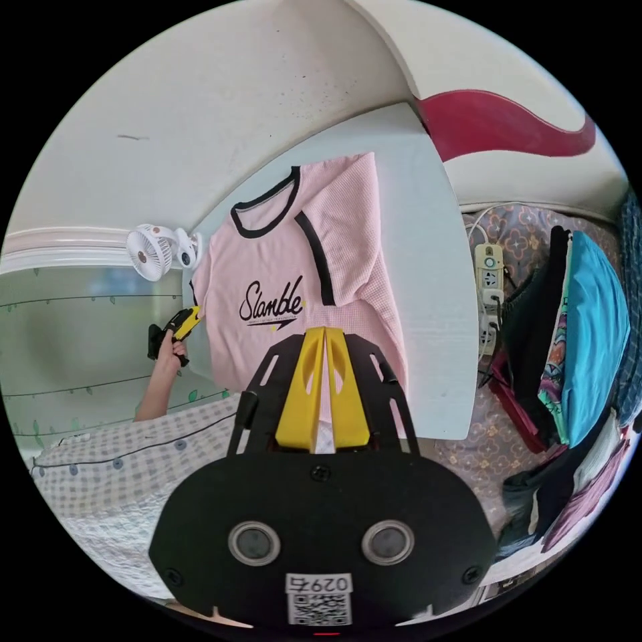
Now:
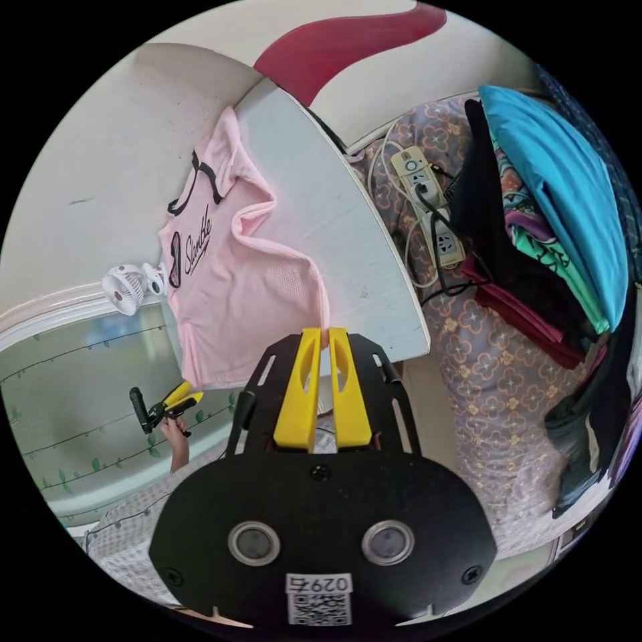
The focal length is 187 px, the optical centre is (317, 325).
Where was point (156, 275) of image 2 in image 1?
[190, 246]
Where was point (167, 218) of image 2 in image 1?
[226, 193]
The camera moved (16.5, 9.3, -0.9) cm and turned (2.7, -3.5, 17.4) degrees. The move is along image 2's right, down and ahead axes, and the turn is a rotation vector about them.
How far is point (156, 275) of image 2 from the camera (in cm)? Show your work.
In image 1: (190, 246)
Lens distortion: too large to triangulate
Depth by eye ~ 48.5 cm
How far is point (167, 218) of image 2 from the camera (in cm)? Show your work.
In image 1: (226, 193)
Lens distortion: too large to triangulate
Depth by eye ~ 39.4 cm
